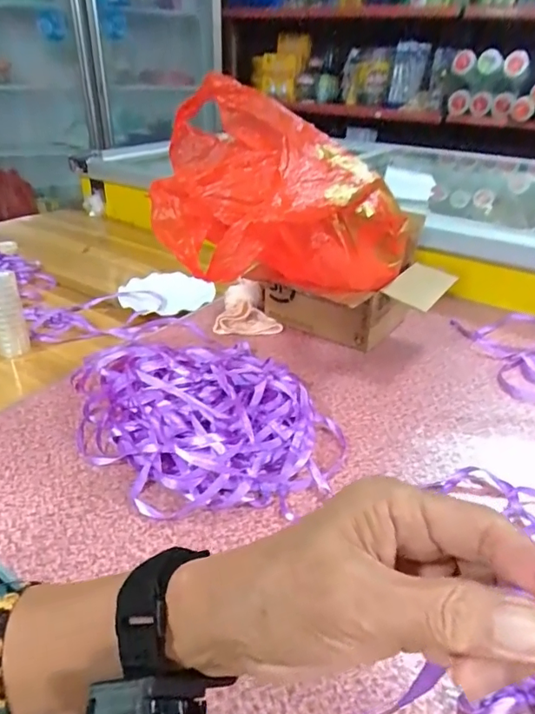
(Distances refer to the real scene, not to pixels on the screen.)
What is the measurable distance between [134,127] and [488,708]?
2197mm

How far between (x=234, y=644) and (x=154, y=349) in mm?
508

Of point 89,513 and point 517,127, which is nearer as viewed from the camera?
point 89,513

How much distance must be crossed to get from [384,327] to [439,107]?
140.3 cm

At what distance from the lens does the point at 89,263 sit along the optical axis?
48.34 inches

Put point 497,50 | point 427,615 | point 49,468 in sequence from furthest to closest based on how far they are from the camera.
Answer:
point 497,50, point 49,468, point 427,615

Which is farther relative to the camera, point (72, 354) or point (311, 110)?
point (311, 110)

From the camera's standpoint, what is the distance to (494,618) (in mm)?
159

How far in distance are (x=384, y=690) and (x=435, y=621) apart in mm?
258

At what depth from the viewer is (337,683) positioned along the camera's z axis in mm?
369

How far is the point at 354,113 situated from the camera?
200.1 centimetres

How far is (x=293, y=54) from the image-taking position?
1.861 metres

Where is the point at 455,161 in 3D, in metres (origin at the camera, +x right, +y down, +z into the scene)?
(0.659, -0.686, 1.746)

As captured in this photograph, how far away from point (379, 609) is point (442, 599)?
21 millimetres

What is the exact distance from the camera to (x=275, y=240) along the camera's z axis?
0.558m

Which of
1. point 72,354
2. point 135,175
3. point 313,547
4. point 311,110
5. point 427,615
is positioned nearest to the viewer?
point 427,615

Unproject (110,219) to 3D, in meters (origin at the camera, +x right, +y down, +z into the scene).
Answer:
(-0.455, -0.400, 1.447)

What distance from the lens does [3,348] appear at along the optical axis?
2.599 ft

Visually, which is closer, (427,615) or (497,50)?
(427,615)

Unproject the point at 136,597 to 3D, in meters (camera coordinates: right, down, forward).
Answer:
(-0.056, 0.103, 0.215)

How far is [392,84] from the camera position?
1.837 metres

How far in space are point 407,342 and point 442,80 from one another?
4.772 ft

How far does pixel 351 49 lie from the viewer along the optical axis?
5.940 ft
